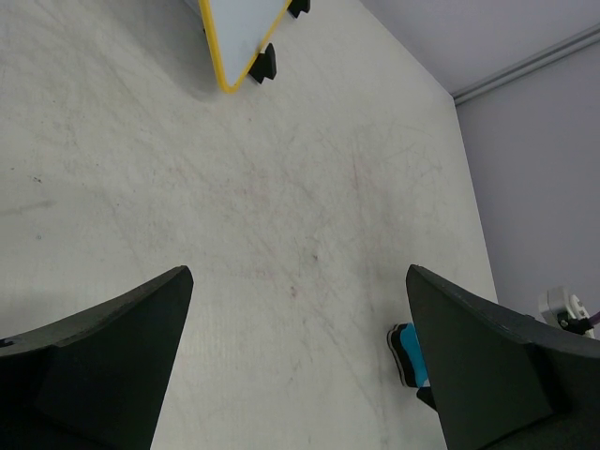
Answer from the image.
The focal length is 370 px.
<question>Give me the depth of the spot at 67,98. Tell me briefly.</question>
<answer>Seen from the camera, the spot at 67,98 lies at a depth of 0.231 m.</answer>
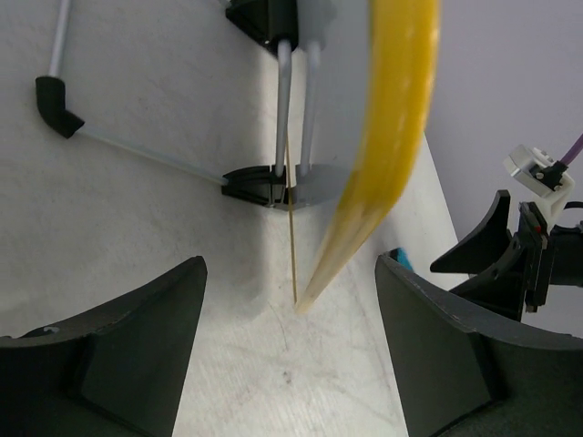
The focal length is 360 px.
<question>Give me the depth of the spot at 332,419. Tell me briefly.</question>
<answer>Seen from the camera, the spot at 332,419 lies at a depth of 0.265 m.</answer>
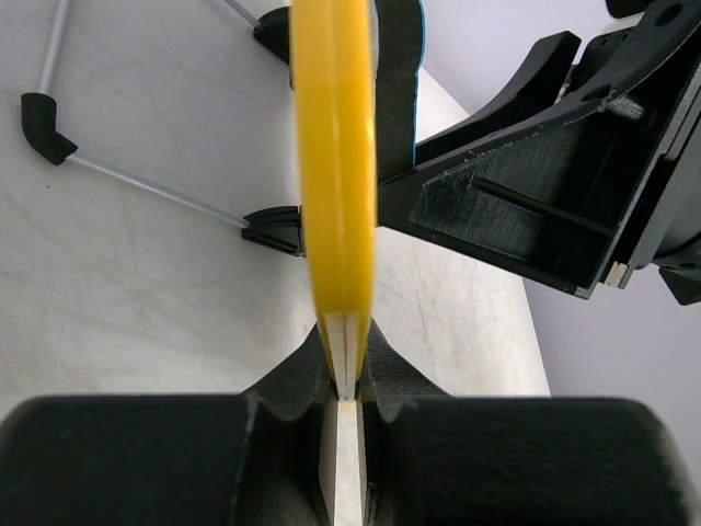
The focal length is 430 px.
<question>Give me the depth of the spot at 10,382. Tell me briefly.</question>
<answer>Seen from the camera, the spot at 10,382 lies at a depth of 0.135 m.</answer>
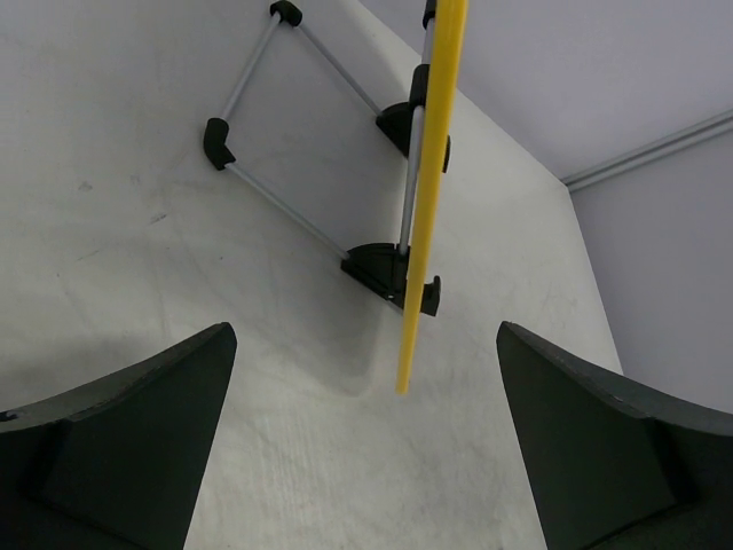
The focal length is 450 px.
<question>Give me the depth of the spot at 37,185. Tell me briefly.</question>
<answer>Seen from the camera, the spot at 37,185 lies at a depth of 0.158 m.</answer>
